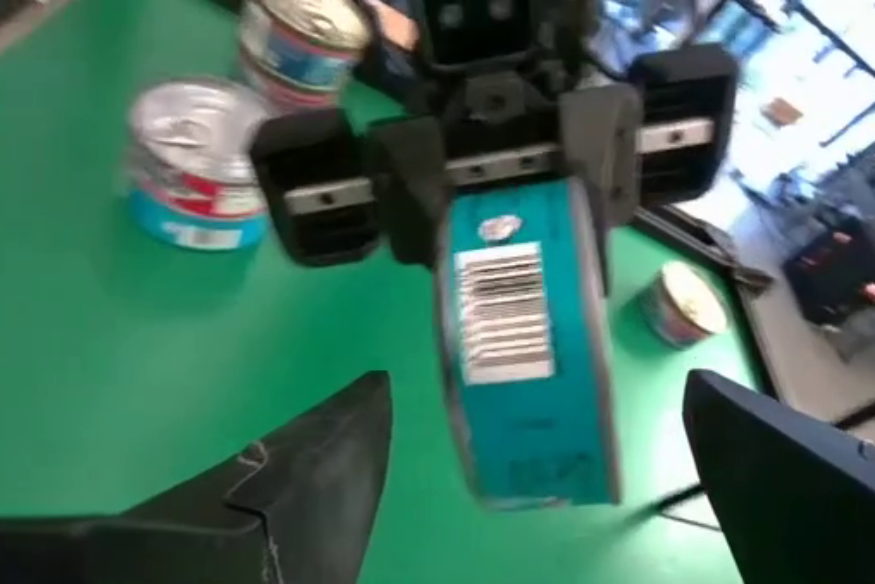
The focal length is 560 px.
From the tips of the fingers, how far is it to the teal-labelled can at pixel x=519, y=273?
(A) 4.8cm
(B) 16.8cm
(C) 9.0cm
(D) 2.6cm
(D)

In gripper coordinates, how is the tin at pixel x=197, y=116 offset from the fingertips?
(A) left by 17.8cm / down by 4.5cm / forward by 22.9cm
(B) left by 17.8cm / up by 4.5cm / forward by 22.9cm
(C) right by 17.8cm / up by 4.5cm / forward by 22.9cm
(D) right by 17.8cm / down by 4.5cm / forward by 22.9cm
(B)

